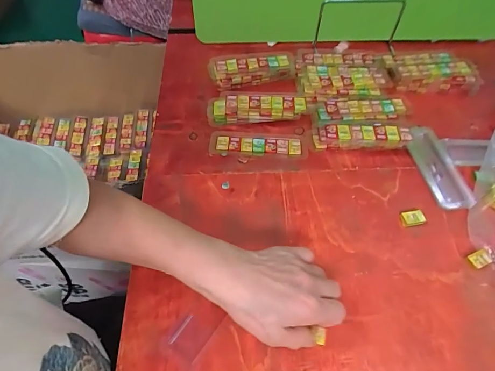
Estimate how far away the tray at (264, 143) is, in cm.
48.8
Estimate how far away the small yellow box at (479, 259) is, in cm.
39.2
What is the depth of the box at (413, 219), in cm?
42.1
